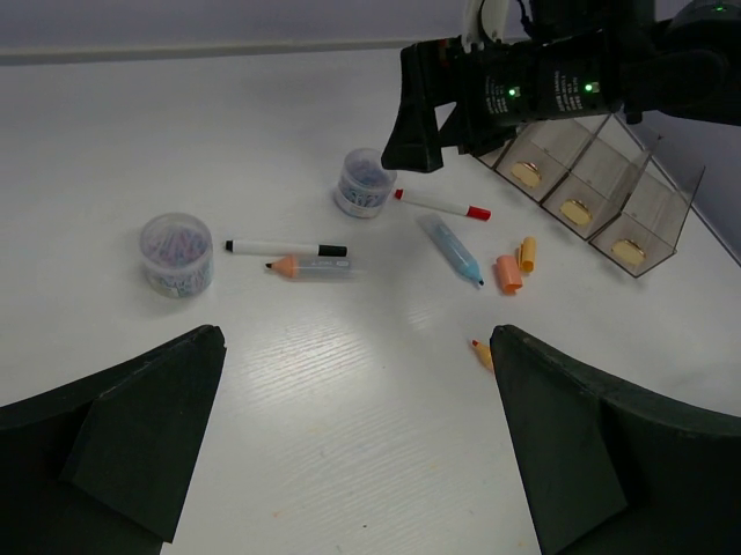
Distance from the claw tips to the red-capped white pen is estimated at 41.8cm.
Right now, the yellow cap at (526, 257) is 42.4cm from the gripper tips.
